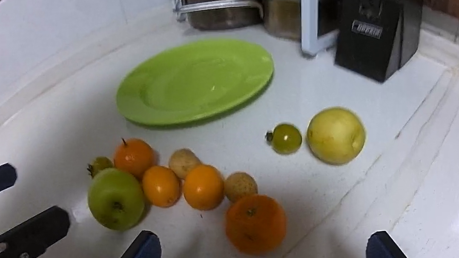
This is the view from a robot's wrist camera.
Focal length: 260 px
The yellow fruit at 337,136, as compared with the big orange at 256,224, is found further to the right in the image.
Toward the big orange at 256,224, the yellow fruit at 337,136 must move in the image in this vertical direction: down.
